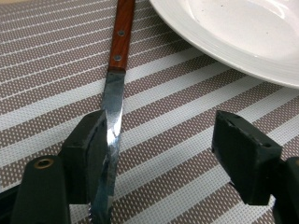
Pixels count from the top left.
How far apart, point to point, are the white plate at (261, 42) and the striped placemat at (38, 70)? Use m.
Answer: about 0.183 metres
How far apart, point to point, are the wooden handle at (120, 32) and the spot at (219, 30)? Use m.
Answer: about 0.086 metres
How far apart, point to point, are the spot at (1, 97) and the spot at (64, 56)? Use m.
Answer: about 0.052 metres
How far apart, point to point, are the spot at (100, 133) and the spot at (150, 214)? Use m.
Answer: about 0.055 metres
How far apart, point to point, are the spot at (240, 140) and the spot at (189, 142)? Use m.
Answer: about 0.054 metres
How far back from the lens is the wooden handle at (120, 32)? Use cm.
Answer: about 16.4 centimetres
